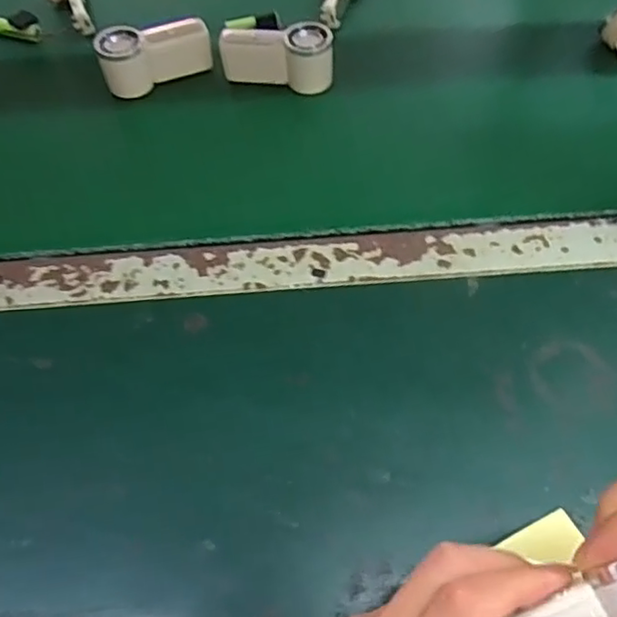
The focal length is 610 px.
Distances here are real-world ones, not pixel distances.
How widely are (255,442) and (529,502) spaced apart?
15.8 cm

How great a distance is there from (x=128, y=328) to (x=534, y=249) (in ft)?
0.932

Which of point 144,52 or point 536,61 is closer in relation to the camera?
point 144,52

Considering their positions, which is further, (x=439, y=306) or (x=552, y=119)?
(x=552, y=119)

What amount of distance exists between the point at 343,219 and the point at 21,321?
14.25 inches

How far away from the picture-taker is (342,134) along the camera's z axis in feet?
2.087

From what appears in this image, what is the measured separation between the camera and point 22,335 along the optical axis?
1.315 ft

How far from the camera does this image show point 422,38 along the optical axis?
1.990 ft

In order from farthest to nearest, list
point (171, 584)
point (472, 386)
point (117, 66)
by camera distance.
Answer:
point (117, 66) → point (472, 386) → point (171, 584)

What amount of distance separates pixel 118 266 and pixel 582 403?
1.040 feet

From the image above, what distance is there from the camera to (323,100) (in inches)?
24.42

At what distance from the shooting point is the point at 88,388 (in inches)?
15.13

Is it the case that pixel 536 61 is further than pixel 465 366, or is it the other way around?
pixel 536 61

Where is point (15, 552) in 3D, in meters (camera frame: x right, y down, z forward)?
(-0.159, 0.132, 0.330)

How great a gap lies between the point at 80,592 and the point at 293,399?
0.155m

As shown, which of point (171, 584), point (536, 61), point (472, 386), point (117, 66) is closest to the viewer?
point (171, 584)

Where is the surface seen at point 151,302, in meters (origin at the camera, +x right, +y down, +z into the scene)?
(-0.106, -0.004, 0.417)

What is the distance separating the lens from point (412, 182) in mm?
665

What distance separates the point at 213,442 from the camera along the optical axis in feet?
1.174

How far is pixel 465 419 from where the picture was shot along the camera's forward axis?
1.197 feet

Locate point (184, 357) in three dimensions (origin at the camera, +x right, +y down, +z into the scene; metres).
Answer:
(-0.079, 0.031, 0.391)

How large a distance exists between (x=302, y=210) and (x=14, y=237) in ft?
0.912

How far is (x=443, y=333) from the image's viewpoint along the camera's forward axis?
1.299ft
